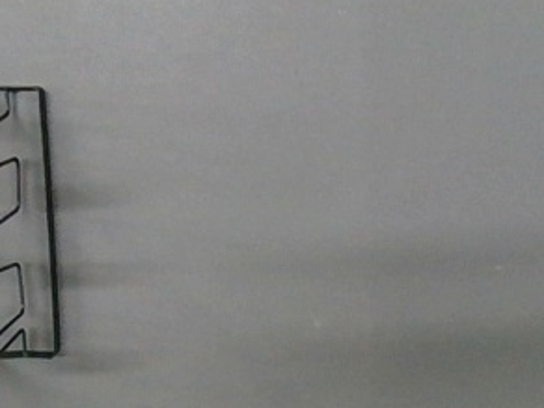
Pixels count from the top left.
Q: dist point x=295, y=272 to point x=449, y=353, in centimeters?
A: 15.0cm
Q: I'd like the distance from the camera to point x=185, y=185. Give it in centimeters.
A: 58.4cm
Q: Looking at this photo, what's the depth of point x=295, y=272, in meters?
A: 0.597m
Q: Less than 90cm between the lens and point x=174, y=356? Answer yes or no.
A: Yes
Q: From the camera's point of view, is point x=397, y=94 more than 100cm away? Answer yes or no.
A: No
